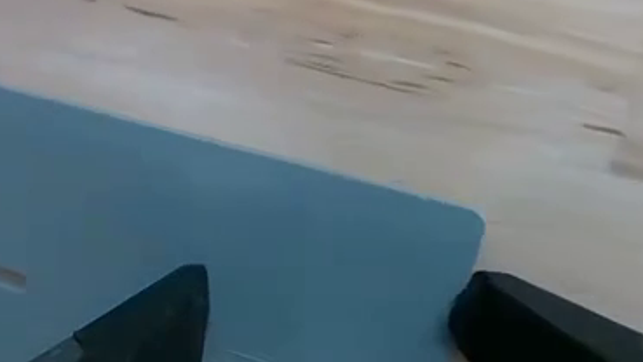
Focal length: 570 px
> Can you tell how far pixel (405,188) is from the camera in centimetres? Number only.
10.1
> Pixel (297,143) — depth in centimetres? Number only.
10.3
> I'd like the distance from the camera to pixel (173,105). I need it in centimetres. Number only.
10.6
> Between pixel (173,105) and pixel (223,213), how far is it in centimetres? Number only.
2.3
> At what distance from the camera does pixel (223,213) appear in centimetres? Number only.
10.8
